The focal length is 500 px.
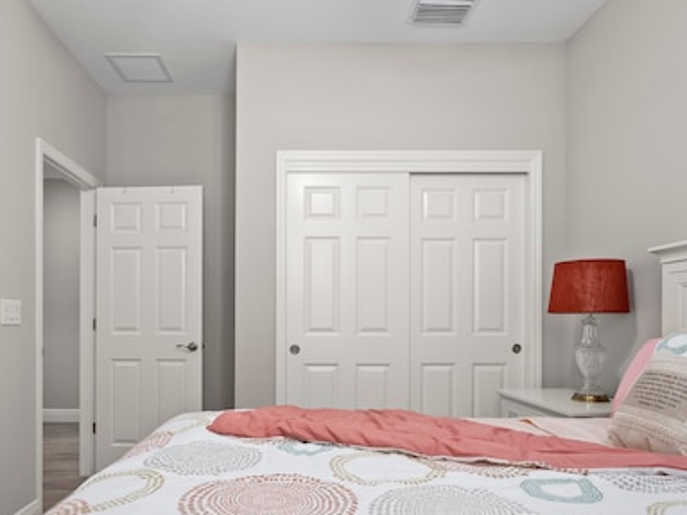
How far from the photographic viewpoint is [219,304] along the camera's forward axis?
377cm

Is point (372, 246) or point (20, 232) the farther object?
point (372, 246)

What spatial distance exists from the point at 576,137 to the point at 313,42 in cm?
174

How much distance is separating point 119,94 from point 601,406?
12.5ft

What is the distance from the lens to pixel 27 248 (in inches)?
101

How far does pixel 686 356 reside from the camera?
162 cm

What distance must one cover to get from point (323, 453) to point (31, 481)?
2.11 meters

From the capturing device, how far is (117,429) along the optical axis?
3332mm

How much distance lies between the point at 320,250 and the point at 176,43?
1584 mm

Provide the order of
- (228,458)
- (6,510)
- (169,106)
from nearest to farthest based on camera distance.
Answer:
(228,458), (6,510), (169,106)

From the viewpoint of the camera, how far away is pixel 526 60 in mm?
3534

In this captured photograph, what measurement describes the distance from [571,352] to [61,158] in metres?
3.38

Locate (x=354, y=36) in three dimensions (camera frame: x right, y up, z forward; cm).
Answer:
(4, 134, 330)

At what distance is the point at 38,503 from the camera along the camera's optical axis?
2.52 m

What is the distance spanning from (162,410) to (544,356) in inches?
103

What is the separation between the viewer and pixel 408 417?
181 centimetres

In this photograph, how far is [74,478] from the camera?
3.18 meters

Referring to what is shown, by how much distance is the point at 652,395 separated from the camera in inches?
59.6

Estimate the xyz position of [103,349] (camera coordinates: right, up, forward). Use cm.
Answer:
(-175, -66, 339)

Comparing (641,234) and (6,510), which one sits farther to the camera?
(641,234)

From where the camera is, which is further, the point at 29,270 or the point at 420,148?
the point at 420,148

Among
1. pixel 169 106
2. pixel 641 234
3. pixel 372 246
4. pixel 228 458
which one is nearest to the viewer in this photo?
pixel 228 458

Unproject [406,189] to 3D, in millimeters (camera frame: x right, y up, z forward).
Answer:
(373, 418, 3367)
